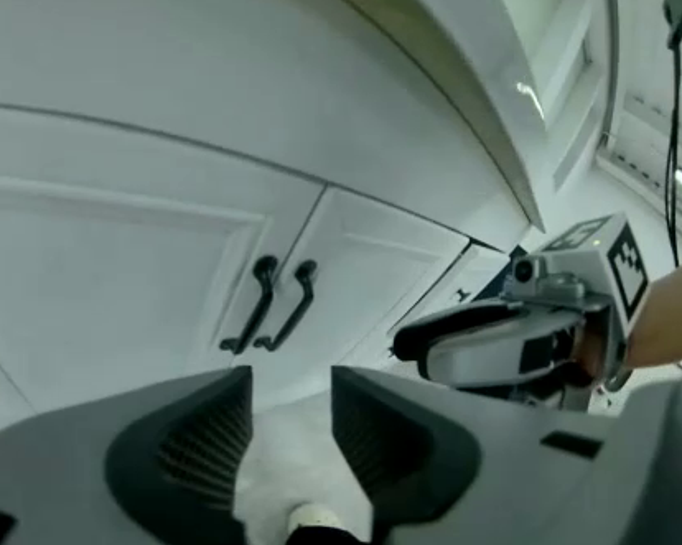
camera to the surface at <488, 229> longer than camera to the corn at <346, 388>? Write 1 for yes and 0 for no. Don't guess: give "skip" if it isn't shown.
skip
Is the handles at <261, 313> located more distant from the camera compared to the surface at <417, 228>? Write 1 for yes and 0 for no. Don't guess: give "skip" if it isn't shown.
0
